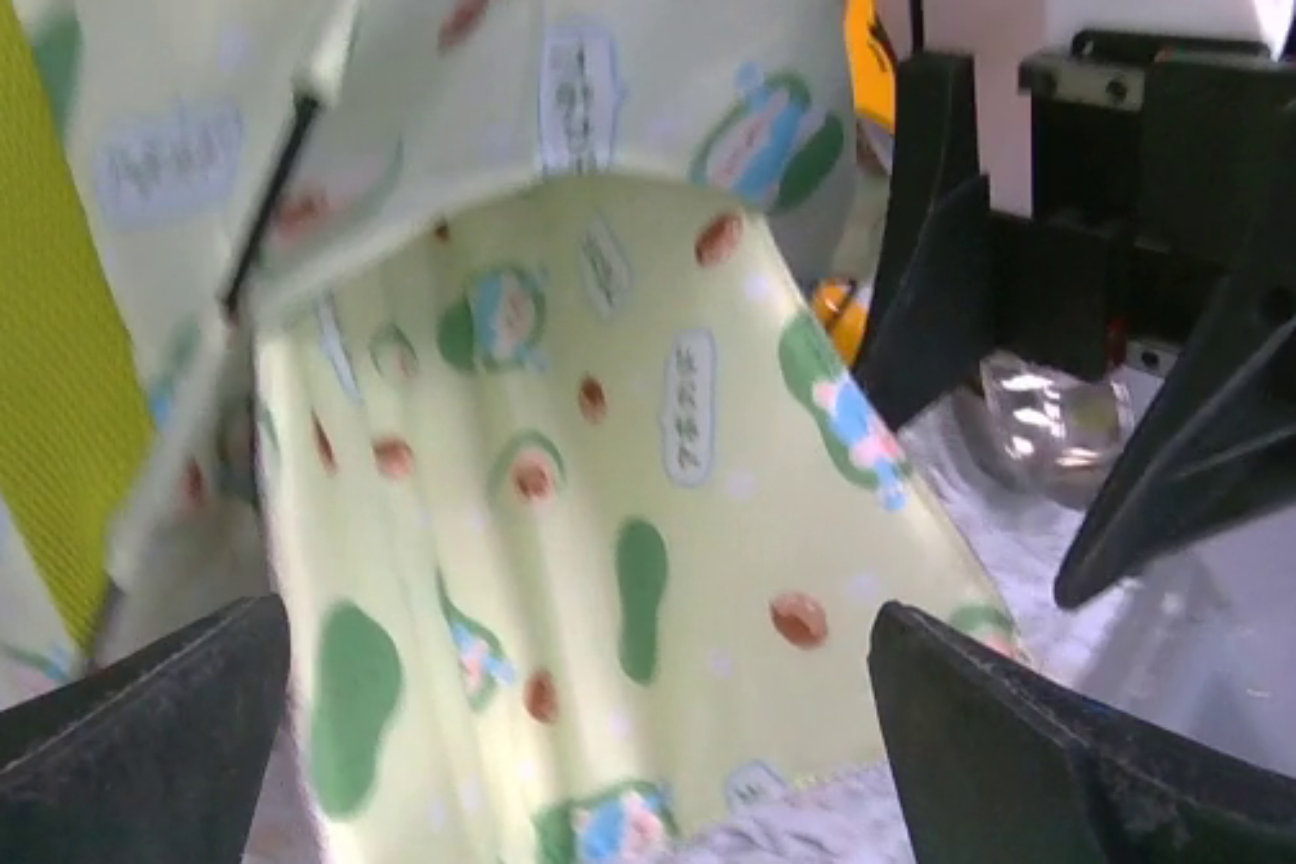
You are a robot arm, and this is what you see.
* **the green corner pocket near [361, 667] len (cm):** 5.2
* **the green corner pocket near [361, 667] distance from the pet tent near [561, 101] (cm):** 15.2
